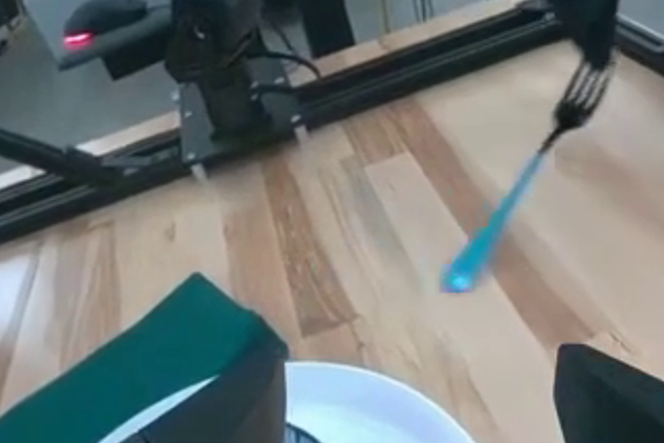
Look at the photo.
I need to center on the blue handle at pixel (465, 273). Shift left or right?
right
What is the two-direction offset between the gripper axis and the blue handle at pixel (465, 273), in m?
right by 0.063 meters, then down by 0.115 meters
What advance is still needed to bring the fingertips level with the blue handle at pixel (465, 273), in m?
about 0.325 meters
